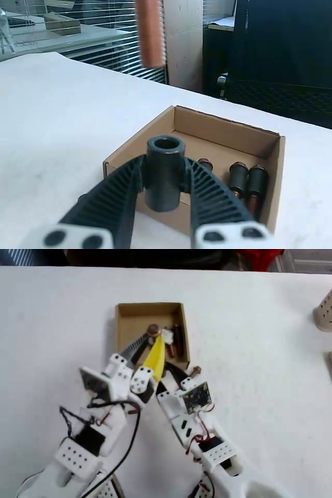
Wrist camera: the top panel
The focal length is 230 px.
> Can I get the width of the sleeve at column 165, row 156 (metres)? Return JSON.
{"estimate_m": 0.019}
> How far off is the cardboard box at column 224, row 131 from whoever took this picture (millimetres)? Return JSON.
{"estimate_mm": 314}
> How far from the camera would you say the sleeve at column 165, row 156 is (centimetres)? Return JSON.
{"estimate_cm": 11.2}
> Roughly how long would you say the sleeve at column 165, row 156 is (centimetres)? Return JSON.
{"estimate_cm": 4.1}
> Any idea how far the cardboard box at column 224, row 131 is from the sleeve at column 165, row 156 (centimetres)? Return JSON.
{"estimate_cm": 21.6}
